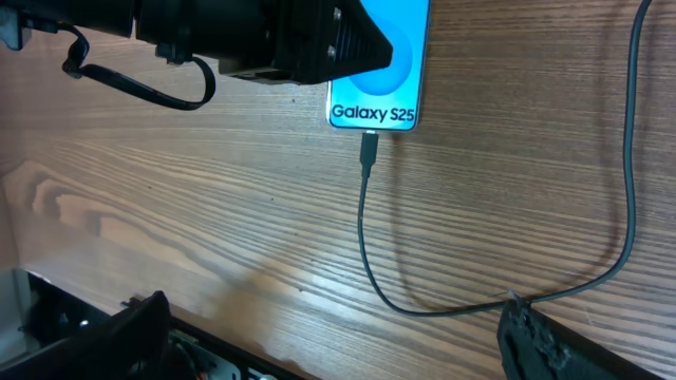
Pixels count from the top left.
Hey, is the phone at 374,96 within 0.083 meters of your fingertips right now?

No

